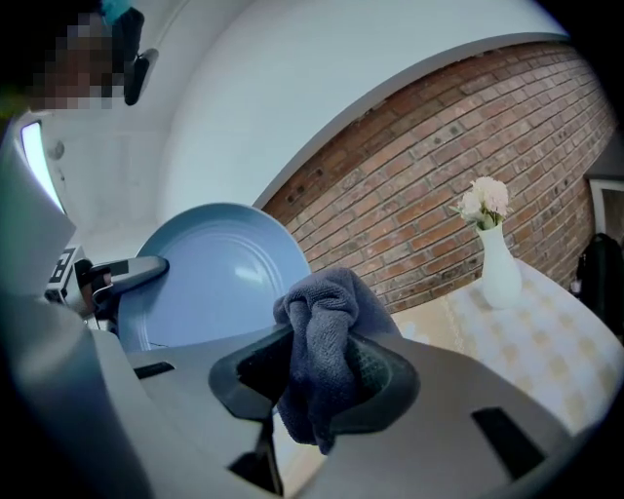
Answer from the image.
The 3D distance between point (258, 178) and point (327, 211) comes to 34.7 cm.
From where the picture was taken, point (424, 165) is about 42.4 cm away.
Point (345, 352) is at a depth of 8.2 cm.
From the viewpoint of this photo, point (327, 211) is 66.2 cm away.
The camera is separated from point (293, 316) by 9.5 cm.
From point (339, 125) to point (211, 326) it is 67.1 cm.
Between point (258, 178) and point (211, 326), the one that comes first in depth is point (211, 326).
